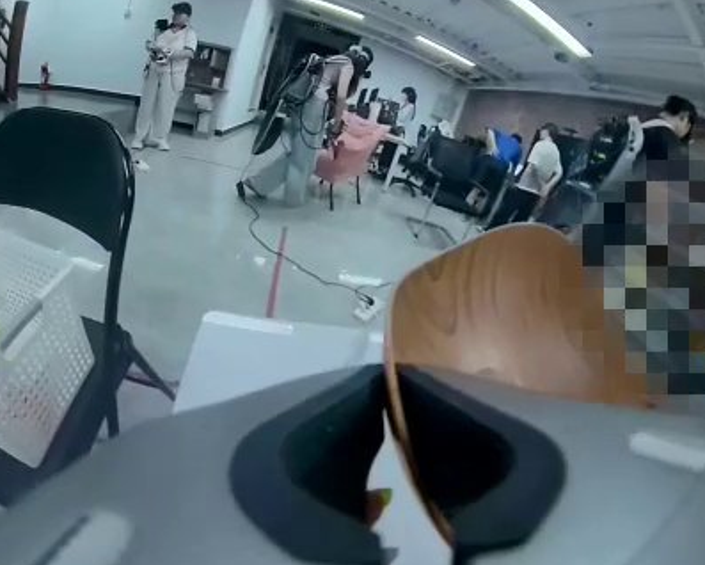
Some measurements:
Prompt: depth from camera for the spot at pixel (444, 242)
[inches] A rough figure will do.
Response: Somewhere near 98 inches.

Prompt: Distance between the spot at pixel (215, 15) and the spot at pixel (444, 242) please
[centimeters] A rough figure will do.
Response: Somewhere around 423 centimeters.

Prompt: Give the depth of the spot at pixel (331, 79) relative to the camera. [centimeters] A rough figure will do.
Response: Its depth is about 169 centimeters.

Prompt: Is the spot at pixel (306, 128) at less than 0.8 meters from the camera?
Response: No

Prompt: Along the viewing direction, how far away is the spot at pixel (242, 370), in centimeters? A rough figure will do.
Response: 48 centimeters or so.

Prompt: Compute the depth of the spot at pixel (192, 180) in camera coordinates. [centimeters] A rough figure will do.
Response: Its depth is about 202 centimeters.

